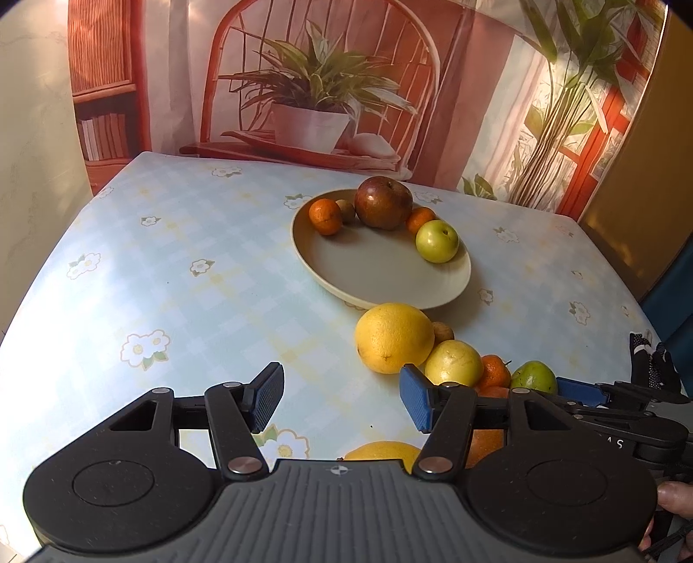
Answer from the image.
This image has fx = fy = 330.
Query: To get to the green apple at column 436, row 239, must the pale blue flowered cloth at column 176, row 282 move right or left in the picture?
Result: right
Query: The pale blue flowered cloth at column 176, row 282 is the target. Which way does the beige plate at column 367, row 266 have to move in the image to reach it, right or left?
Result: left
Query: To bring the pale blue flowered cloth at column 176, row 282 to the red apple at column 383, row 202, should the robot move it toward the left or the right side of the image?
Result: right
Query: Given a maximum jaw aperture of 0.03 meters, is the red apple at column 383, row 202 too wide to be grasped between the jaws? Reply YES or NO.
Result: YES
